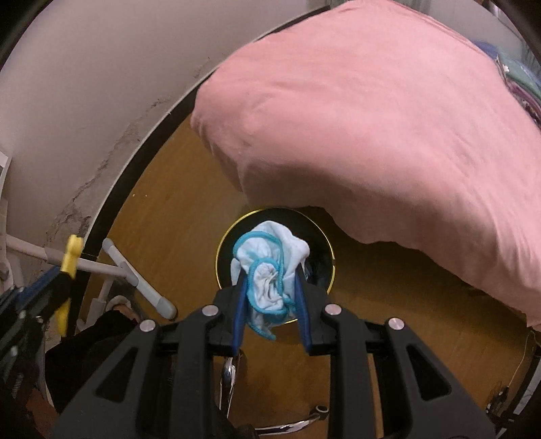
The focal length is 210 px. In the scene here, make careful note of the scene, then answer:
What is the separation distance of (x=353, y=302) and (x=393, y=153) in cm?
47.9

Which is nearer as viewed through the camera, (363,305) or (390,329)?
(390,329)

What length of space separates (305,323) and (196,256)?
681mm

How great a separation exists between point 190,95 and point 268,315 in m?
1.142

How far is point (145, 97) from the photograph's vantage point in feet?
2.212

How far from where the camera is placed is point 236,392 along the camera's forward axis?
53.0 cm

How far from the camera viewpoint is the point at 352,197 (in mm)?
287

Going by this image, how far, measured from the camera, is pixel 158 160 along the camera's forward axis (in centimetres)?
86.7

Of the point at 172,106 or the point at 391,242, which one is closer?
the point at 391,242

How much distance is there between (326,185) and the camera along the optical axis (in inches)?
11.63

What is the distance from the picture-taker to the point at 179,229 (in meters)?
0.736

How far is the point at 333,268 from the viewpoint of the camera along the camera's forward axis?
1.285 feet

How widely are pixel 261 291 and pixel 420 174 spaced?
0.265 metres

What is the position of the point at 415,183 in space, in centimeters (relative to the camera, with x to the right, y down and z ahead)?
(19.7, -5.2, 23.0)

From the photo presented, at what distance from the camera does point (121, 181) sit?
77.5 centimetres

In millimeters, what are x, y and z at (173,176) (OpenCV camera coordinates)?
(-425, -198, 818)

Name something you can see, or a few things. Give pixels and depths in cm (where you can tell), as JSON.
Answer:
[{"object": "crumpled mask", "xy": [267, 270], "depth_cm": 11.0}, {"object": "bin", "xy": [325, 270]}]

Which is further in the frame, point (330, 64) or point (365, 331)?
point (330, 64)
